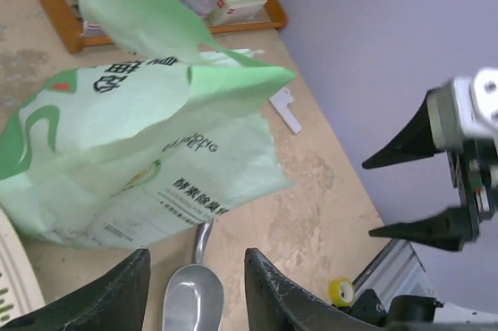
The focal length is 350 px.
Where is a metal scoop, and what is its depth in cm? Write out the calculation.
Location: (195, 290)
Edges: (165, 302), (222, 307)
Size in pixels = sqrt((222 - 165)^2 + (307 - 302)^2) = 57 px
Actual size: about 7.3 cm
Depth = focal length * actual size / size in pixels = 350 * 7.3 / 57 = 44.8 cm
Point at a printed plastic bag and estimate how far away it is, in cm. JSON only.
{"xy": [127, 153], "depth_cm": 21.1}
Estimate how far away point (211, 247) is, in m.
0.495
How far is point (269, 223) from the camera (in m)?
0.569
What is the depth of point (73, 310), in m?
0.082
